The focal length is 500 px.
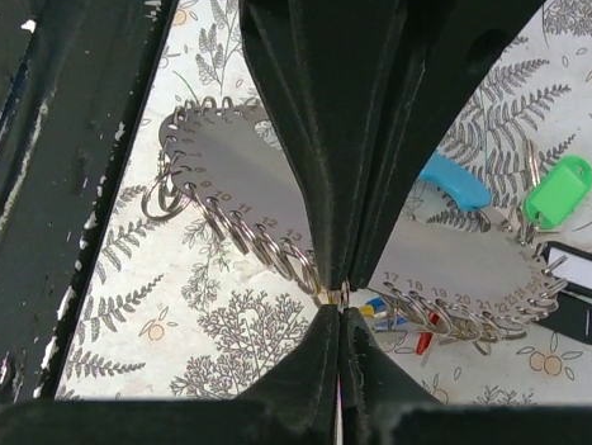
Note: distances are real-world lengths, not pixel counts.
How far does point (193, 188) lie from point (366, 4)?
0.330ft

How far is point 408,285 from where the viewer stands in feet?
0.553

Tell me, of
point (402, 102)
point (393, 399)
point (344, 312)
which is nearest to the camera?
point (393, 399)

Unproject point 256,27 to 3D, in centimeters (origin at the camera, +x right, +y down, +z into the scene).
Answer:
(-1.0, -5.1, 13.5)

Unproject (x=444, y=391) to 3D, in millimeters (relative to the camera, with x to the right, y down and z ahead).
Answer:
(70, 80, 226)

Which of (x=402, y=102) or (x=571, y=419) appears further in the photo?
(x=402, y=102)

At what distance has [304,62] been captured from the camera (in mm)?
91

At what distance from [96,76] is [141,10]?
0.046 metres

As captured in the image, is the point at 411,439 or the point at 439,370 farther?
the point at 439,370

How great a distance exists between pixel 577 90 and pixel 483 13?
8.73 inches

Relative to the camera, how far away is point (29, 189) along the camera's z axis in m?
0.264

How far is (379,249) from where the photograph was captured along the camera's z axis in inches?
5.25

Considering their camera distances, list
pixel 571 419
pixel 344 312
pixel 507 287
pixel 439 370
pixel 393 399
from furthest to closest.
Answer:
1. pixel 439 370
2. pixel 507 287
3. pixel 344 312
4. pixel 393 399
5. pixel 571 419

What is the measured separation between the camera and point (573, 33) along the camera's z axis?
0.908 ft

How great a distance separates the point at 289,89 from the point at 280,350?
145 mm

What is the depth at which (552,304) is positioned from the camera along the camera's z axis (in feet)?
0.614

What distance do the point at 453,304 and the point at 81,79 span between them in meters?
0.227

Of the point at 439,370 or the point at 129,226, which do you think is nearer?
the point at 439,370

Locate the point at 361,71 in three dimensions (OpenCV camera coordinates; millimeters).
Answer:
(12, -28, 93)

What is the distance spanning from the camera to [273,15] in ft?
0.403

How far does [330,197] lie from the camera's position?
11.7 cm

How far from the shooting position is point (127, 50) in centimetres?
28.4

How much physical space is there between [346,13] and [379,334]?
0.589 ft
